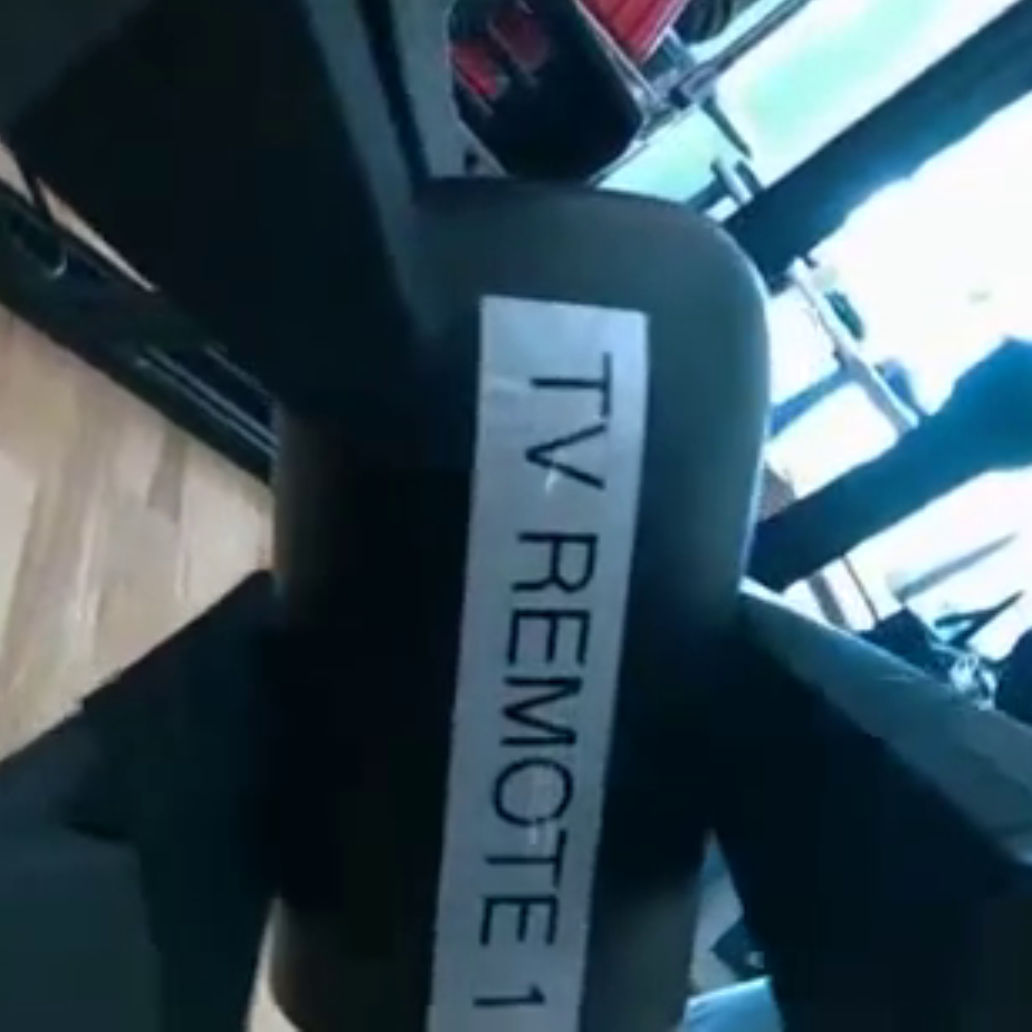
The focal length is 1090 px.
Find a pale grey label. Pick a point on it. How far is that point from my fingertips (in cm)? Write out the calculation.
Where the fingertips would meet: pixel (498, 626), depth ≈ 11.0 cm
Pale grey label: pixel (564, 350), depth ≈ 8.0 cm
Ahead = object depth - fingertip depth = 8.0 - 11.0 = -3.0 cm
Right of the fingertips ≈ 0.2 cm
Down from the fingertips ≈ -2.5 cm
Distance = √(ahead² + right² + down²) = √((-3.0)² + 0.2² + (-2.5)²) = 3.9 cm
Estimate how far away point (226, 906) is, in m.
0.077
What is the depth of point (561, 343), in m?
0.079
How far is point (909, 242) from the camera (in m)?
4.005
